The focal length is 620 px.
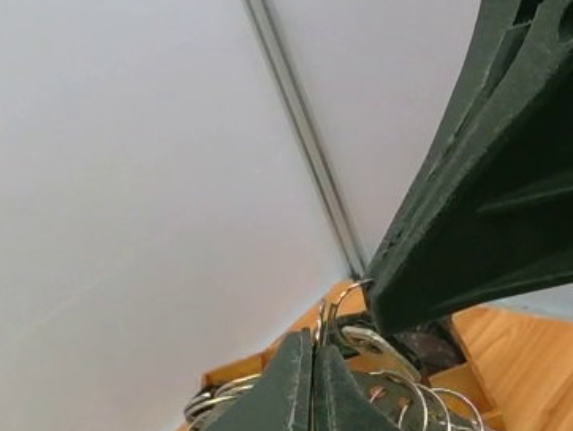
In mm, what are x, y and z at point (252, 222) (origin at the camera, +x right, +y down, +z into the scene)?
(-50, 12, 940)

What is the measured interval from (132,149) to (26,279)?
0.680 ft

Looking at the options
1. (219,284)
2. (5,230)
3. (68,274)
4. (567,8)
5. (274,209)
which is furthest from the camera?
(274,209)

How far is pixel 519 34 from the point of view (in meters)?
0.147

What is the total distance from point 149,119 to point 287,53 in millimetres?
238

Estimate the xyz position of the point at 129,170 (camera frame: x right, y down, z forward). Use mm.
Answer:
(-201, -56, 812)

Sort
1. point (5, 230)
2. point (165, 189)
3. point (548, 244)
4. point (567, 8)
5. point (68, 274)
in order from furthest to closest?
point (165, 189) > point (68, 274) > point (5, 230) > point (548, 244) > point (567, 8)

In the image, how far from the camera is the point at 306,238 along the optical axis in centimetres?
101.2

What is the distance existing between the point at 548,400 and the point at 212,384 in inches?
15.83

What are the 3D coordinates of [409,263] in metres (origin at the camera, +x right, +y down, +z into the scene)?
(0.029, 0.012, 0.145)

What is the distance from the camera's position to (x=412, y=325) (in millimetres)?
152

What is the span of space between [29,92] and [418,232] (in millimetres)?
683

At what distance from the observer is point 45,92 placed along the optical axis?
0.742 metres

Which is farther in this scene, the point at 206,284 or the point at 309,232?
the point at 309,232

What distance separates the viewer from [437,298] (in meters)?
0.151

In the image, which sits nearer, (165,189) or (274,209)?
(165,189)

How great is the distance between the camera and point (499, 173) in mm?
143

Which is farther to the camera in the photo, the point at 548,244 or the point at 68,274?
the point at 68,274

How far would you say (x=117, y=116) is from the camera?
798 millimetres

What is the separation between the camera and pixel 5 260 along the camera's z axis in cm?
71.8

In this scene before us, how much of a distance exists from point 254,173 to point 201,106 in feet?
0.414

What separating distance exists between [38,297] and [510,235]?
0.694 meters

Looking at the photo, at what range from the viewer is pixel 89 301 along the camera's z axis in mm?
781
